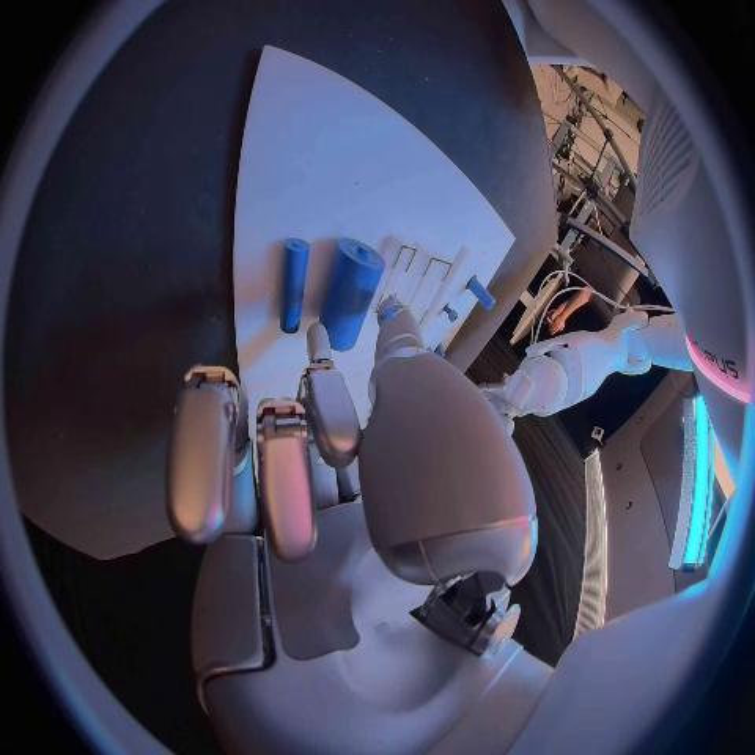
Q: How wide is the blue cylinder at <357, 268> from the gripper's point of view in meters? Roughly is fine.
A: 0.03 m
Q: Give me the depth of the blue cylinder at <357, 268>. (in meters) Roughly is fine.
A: 0.12 m
